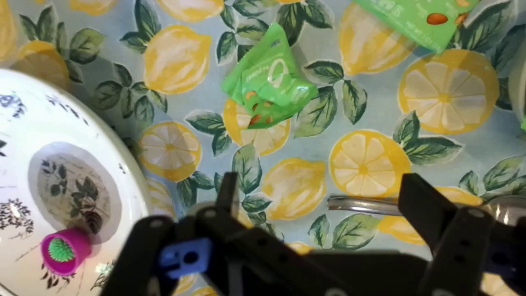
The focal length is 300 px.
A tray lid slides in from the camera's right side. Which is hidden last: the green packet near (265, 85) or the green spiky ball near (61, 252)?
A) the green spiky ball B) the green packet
A
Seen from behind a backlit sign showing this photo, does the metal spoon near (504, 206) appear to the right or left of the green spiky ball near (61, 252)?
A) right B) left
B
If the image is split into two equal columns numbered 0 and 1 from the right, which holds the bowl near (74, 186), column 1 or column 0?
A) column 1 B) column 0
A
